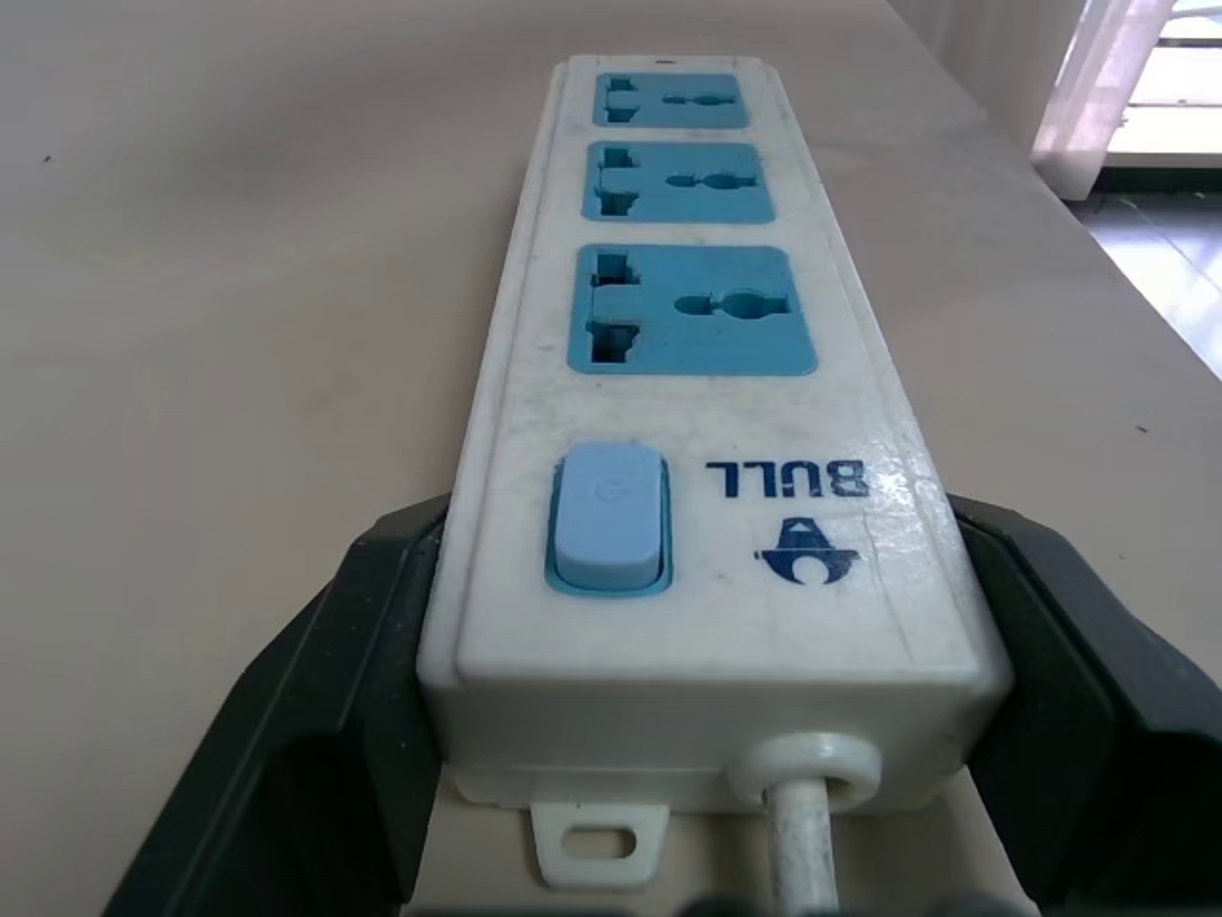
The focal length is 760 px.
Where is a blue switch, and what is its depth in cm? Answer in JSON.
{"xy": [608, 526], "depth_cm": 7.6}
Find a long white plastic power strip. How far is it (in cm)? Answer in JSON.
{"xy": [808, 648], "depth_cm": 7.1}
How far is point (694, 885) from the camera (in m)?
0.085
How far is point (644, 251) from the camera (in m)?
0.121
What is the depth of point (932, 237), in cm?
19.2
